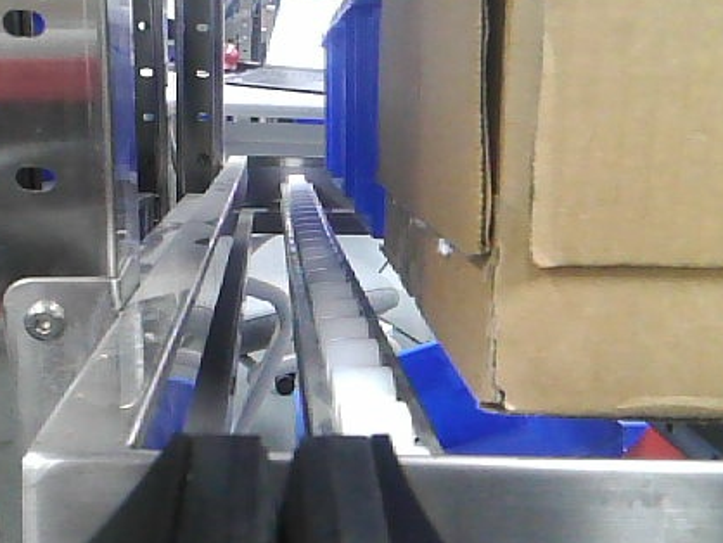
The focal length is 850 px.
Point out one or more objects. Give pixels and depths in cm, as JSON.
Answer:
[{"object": "shelf", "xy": [18, 108], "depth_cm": 25.1}]

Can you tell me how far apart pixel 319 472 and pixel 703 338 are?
0.616 feet

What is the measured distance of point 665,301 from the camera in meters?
0.249

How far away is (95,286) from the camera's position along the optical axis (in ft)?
0.897

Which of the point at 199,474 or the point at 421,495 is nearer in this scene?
the point at 199,474

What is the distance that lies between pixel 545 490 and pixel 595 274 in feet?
0.267

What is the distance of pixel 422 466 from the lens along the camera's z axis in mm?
176

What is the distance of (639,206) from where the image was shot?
24.1 centimetres

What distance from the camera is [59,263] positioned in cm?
27.1

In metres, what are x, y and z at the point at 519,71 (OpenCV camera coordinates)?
(0.042, -0.054, 0.236)

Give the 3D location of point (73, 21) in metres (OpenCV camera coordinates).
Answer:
(-0.085, -0.074, 0.244)

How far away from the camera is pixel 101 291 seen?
27.4cm

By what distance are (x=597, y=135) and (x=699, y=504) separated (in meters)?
0.096

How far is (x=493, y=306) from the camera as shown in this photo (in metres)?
0.248

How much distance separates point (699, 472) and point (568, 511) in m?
0.032

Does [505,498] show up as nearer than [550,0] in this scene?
Yes

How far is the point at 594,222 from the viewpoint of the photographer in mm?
241

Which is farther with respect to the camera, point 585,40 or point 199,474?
point 585,40
